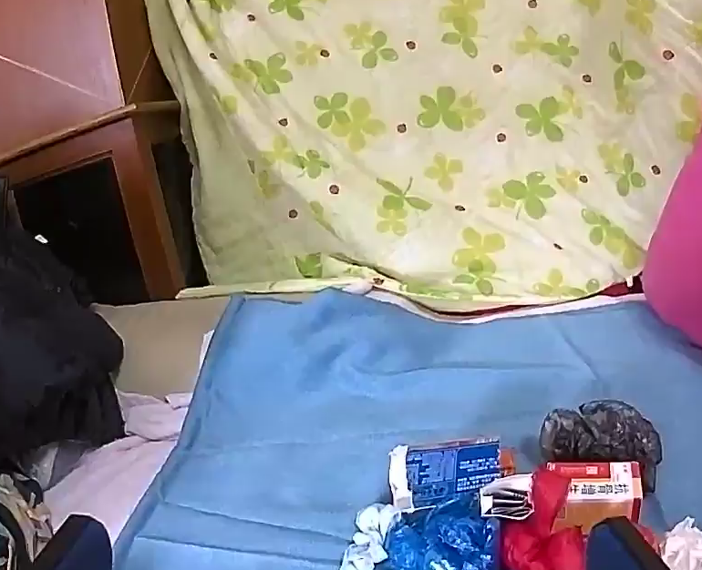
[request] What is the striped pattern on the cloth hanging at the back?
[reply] The cloth at the back isn't striped; it has a clover or leaf print with small dots.
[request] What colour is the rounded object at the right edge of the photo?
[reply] The rounded object at the right edge is pink.
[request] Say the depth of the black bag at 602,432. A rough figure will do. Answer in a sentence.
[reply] The camera is 46 cm from the black bag at 602,432.
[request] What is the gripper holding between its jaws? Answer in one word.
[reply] Nothing
